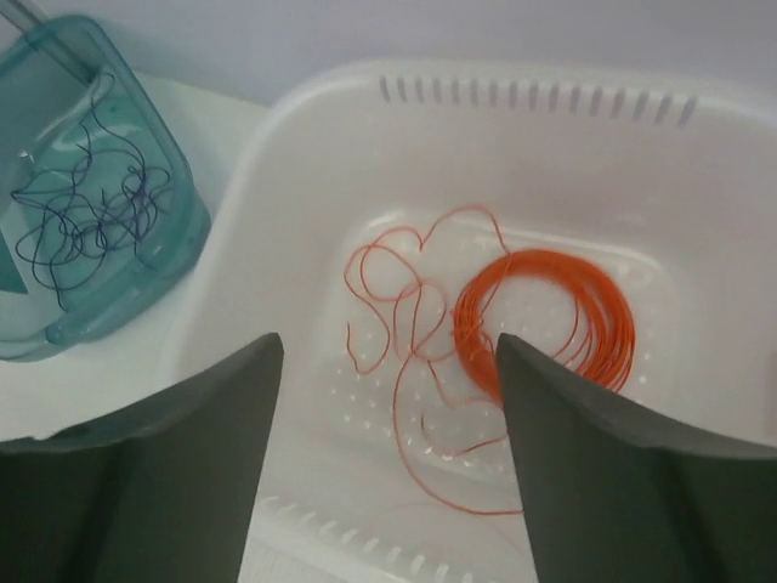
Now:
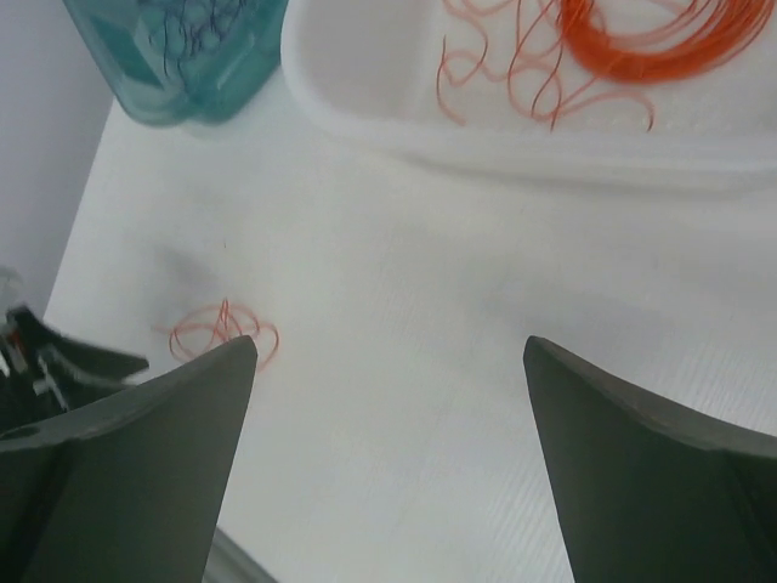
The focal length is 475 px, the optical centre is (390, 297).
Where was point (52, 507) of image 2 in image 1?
on the gripper
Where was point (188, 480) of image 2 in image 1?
on the gripper
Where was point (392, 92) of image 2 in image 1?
[282, 373]
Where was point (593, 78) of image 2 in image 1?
[480, 393]
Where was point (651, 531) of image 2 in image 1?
on the gripper
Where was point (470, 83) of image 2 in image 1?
[364, 369]
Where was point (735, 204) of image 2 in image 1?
hidden
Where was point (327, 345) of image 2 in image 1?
out of view
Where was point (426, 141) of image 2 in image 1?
[304, 547]
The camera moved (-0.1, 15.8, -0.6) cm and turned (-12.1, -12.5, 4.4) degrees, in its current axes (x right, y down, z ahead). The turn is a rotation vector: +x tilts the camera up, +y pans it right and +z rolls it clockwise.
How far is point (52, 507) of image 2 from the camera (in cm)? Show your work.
In image 1: it moves with the camera, so can't triangulate
Depth ≈ 6.2 cm
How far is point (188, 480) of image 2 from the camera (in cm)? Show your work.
In image 1: it moves with the camera, so can't triangulate
Depth ≈ 10.3 cm
